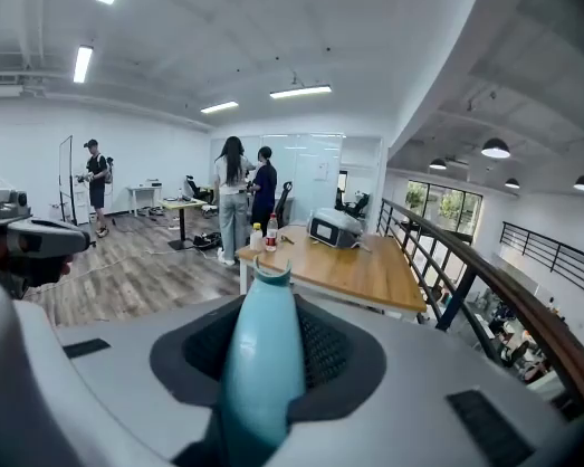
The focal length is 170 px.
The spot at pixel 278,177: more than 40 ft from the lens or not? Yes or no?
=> No
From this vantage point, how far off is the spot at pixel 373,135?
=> Approximately 10.7 ft
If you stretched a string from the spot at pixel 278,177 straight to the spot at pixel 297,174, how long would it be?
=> Approximately 1.8 ft
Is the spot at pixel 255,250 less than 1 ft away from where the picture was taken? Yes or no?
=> No
